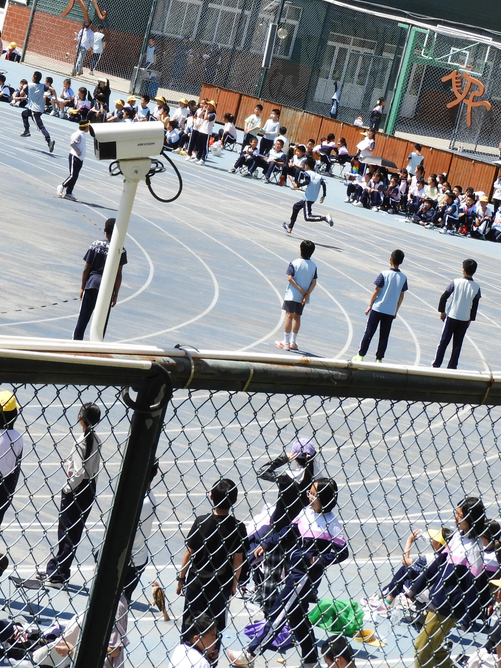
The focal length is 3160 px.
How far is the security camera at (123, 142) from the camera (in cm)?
940.0
